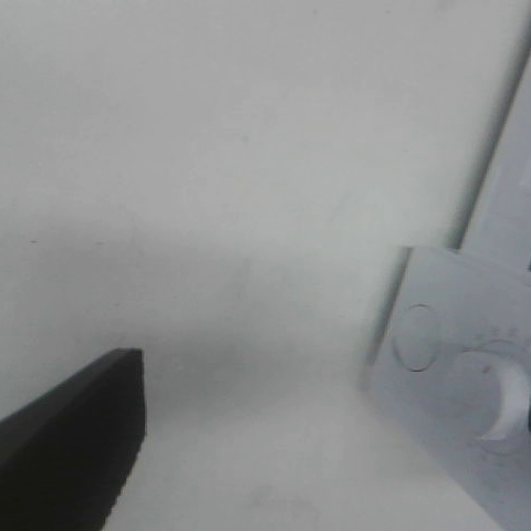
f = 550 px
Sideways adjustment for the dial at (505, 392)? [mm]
72 right

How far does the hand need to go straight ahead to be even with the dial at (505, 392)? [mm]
94

